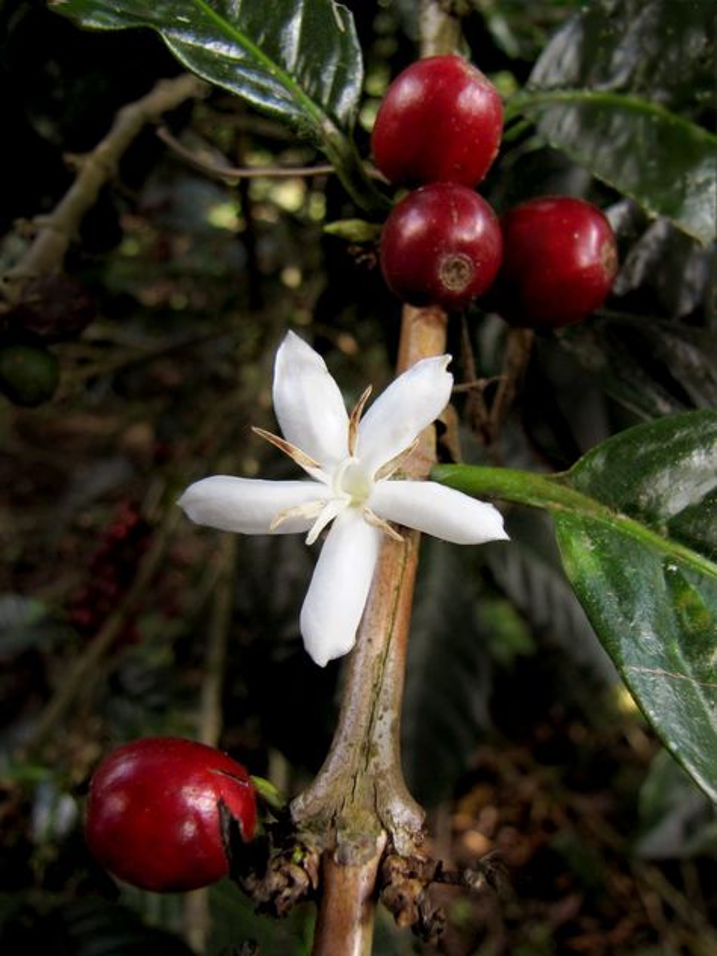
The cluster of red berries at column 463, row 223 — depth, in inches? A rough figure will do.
5 in
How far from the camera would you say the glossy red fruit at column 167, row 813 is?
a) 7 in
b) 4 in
b) 4 in
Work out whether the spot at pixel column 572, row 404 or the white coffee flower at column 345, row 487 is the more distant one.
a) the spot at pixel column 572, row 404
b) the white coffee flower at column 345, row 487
a) the spot at pixel column 572, row 404
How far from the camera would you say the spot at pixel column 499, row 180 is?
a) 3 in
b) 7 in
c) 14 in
b) 7 in
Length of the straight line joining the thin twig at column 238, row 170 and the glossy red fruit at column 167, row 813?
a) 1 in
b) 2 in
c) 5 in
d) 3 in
d) 3 in
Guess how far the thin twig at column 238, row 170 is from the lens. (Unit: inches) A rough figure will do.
6 in
